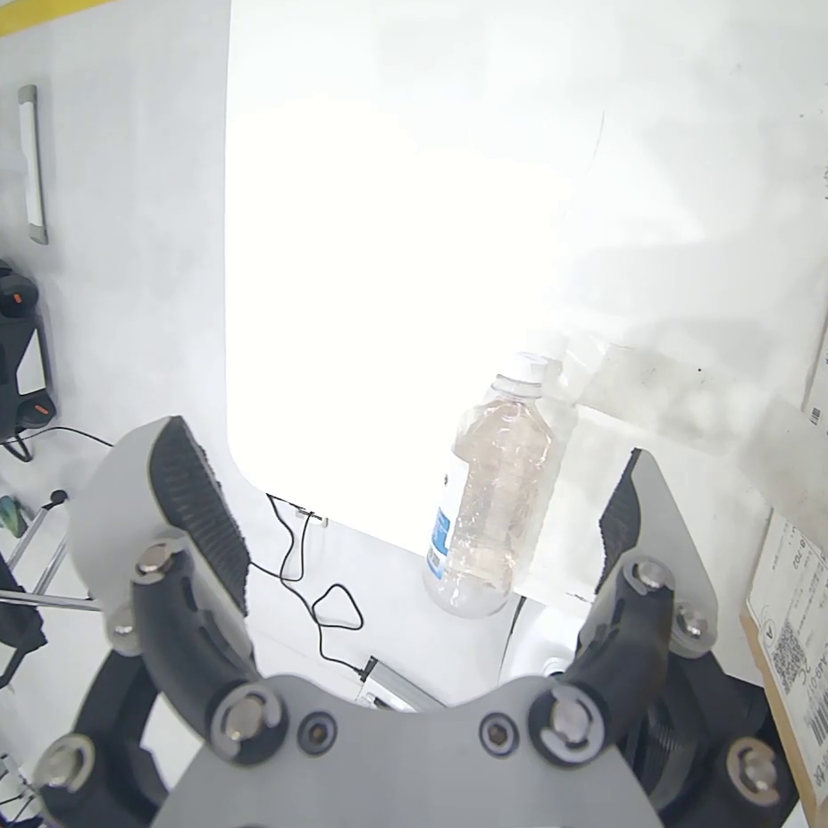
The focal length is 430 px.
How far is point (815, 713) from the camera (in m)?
0.152
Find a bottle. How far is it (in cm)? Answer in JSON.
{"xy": [493, 479], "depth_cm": 27.2}
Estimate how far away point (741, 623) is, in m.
0.277
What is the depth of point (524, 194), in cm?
25.9
